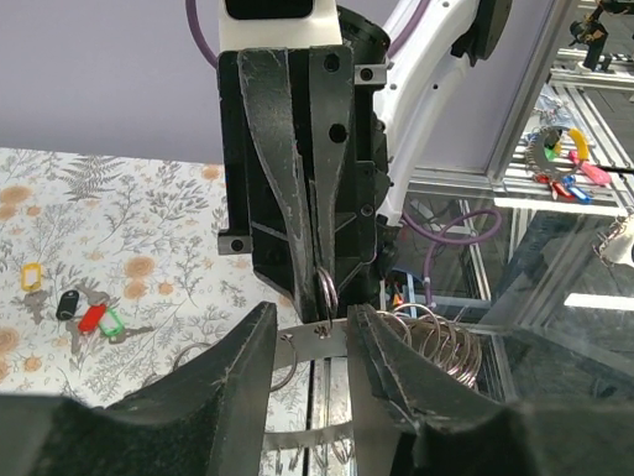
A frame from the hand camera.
Q1. Which one is more in the foreground, pixel (19, 228) or pixel (384, 150)?
A1. pixel (384, 150)

Q2. Which one is more in the foreground, pixel (84, 256) or pixel (109, 69)?
A2. pixel (84, 256)

Q3. Which one is more in the foreground, pixel (359, 104) or pixel (299, 110)?
A3. pixel (299, 110)

